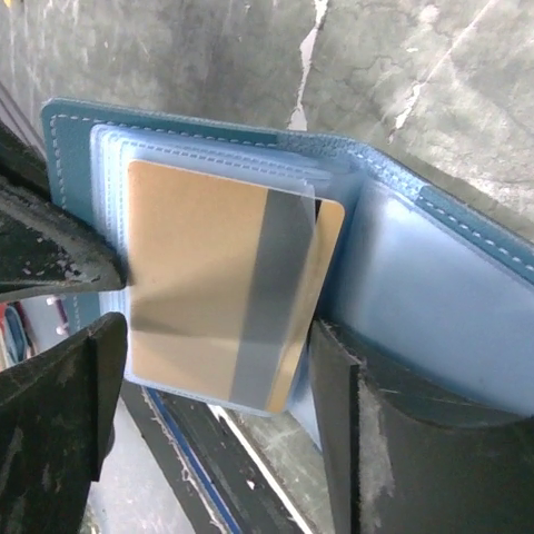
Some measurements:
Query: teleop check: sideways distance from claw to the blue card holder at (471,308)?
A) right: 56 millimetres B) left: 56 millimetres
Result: A) right: 56 millimetres
